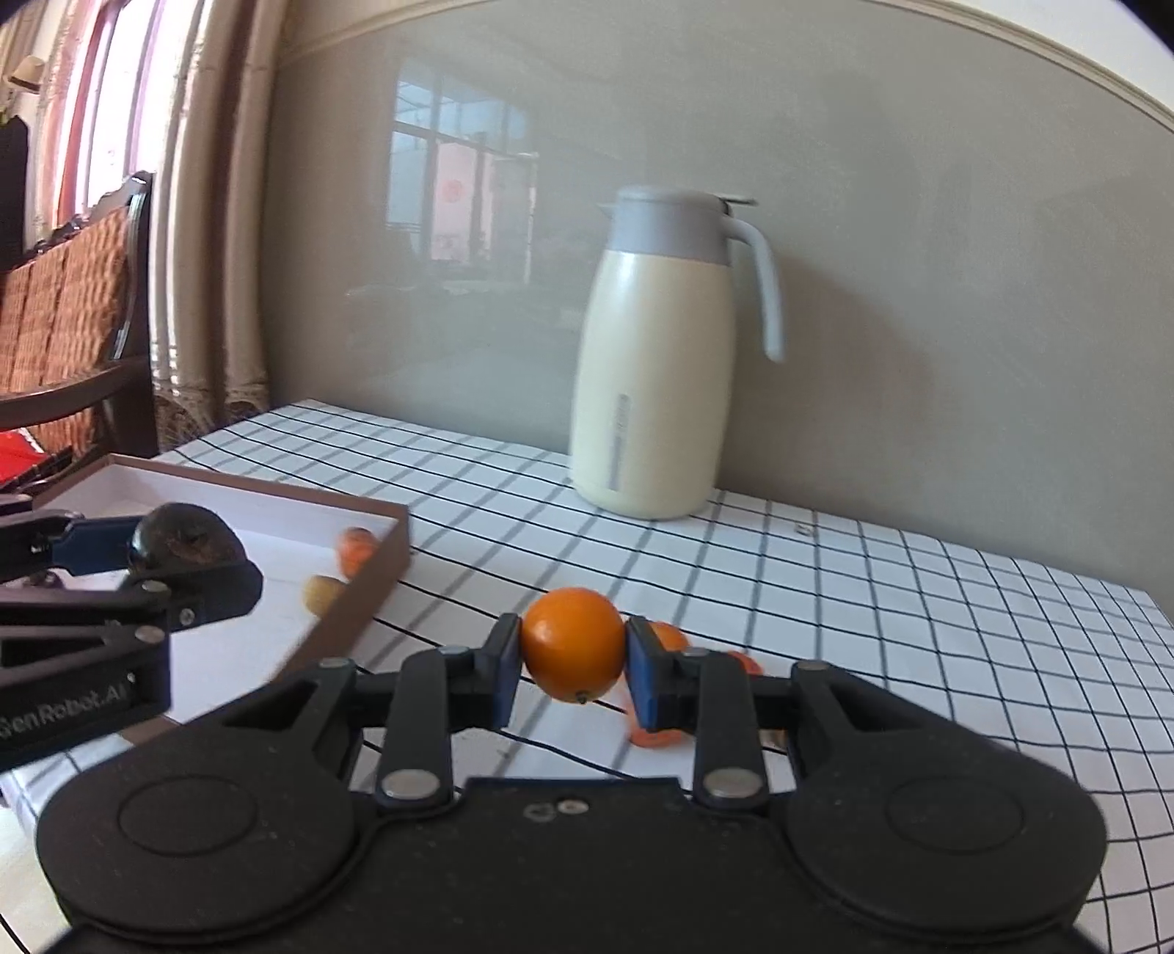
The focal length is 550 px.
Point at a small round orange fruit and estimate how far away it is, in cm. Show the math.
Pixel: (572, 630)
Opposite edges: (573, 588), (573, 701)
Apparent span = 701 − 588 = 113 px
Real span ≈ 2.9 cm
Distance from the camera = focal length × real span ÷ apparent span = 550 × 2.9 ÷ 113 = 14.1 cm
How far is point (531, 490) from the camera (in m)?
0.498
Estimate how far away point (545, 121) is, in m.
0.485
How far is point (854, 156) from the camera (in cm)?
39.1
